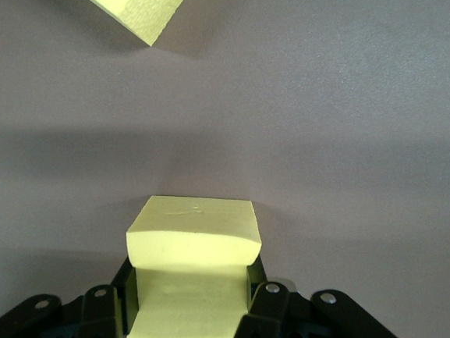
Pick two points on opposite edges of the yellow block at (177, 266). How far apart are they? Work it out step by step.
Real size: about 5.0 cm
Edges: (134, 266), (246, 266)
Size in the image = 246 - 134 = 112 px
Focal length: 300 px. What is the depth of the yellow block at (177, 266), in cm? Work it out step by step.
Distance = focal length * real size / size in the image = 300 * 5.0 / 112 = 13.4 cm
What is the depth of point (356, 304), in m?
0.102
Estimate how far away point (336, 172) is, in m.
0.185
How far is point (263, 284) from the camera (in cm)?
11.7
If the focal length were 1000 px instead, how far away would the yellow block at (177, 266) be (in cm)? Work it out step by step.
Distance = focal length * real size / size in the image = 1000 * 5.0 / 112 = 44.6 cm
